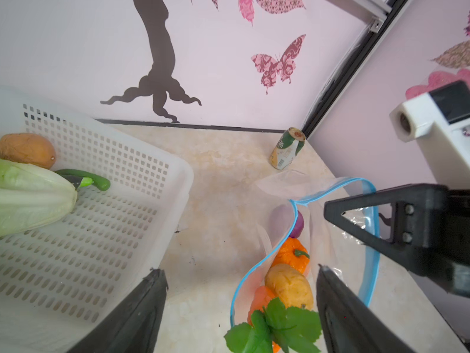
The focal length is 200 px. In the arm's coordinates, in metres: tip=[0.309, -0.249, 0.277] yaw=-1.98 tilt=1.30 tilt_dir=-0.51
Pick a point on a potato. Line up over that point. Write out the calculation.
Potato: pixel (289, 287)
Spot straight below the gripper: below the image
Error right in the image: about 0.142 m
Error up in the image: about 0.062 m
Image right, in the arm's axes = (cos(yaw), sin(yaw)) = (cos(-1.98), sin(-1.98)) = (-0.398, -0.917)
Image up, in the arm's axes = (-sin(yaw), cos(yaw)) = (0.917, -0.398)
Move = error right * image right + error up * image up = 0.142 * (-0.398, -0.917) + 0.062 * (0.917, -0.398) = (0.000, -0.155) m
Target = tip + move = (0.309, -0.249) + (0.000, -0.155) = (0.309, -0.404) m
Length of the move = sqrt(0.000^2 + (-0.155)^2) = 0.155 m
Lined up already (within 0.02 m)? 0.155 >= 0.02, so no
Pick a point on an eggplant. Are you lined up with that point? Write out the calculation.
Eggplant: pixel (82, 180)
Spot straight below the gripper: below the image
Error right in the image: about -0.199 m
Error up in the image: about 0.200 m
Image right, in the arm's axes = (cos(yaw), sin(yaw)) = (cos(-1.98), sin(-1.98)) = (-0.398, -0.917)
Image up, in the arm's axes = (-sin(yaw), cos(yaw)) = (0.917, -0.398)
Move = error right * image right + error up * image up = -0.199 * (-0.398, -0.917) + 0.200 * (0.917, -0.398) = (0.263, 0.103) m
Target = tip + move = (0.309, -0.249) + (0.263, 0.103) = (0.572, -0.146) m
Length of the move = sqrt(0.263^2 + 0.103^2) = 0.282 m
Lined up (within 0.02 m)? 0.282 >= 0.02, so no
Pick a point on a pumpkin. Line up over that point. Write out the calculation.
Pumpkin: pixel (289, 255)
Spot straight below the gripper: below the image
Error right in the image: about 0.185 m
Error up in the image: about 0.131 m
Image right, in the arm's axes = (cos(yaw), sin(yaw)) = (cos(-1.98), sin(-1.98)) = (-0.398, -0.917)
Image up, in the arm's axes = (-sin(yaw), cos(yaw)) = (0.917, -0.398)
Move = error right * image right + error up * image up = 0.185 * (-0.398, -0.917) + 0.131 * (0.917, -0.398) = (0.046, -0.222) m
Target = tip + move = (0.309, -0.249) + (0.046, -0.222) = (0.355, -0.471) m
Length of the move = sqrt(0.046^2 + (-0.222)^2) = 0.227 m
Lined up already (within 0.02 m)? 0.227 >= 0.02, so no
